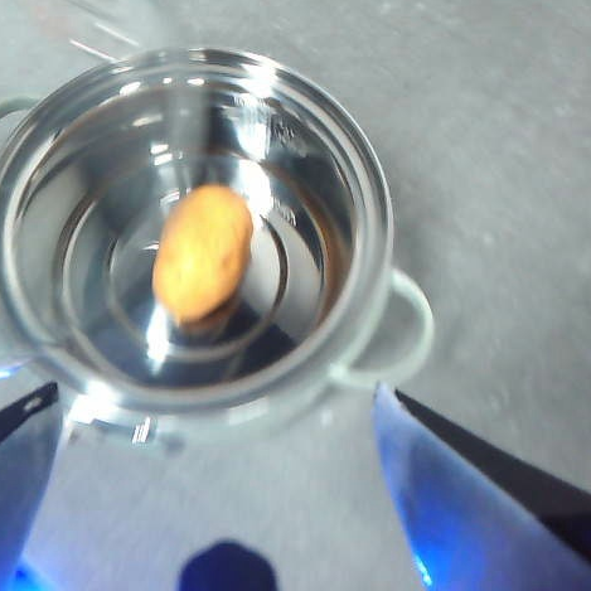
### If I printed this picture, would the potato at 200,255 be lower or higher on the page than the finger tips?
Higher

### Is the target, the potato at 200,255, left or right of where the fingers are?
Left

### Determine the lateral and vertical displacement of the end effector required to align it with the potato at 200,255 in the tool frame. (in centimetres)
Left: 1.0 centimetres; down: 3.4 centimetres

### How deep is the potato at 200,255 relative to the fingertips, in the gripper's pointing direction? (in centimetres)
21.3 centimetres

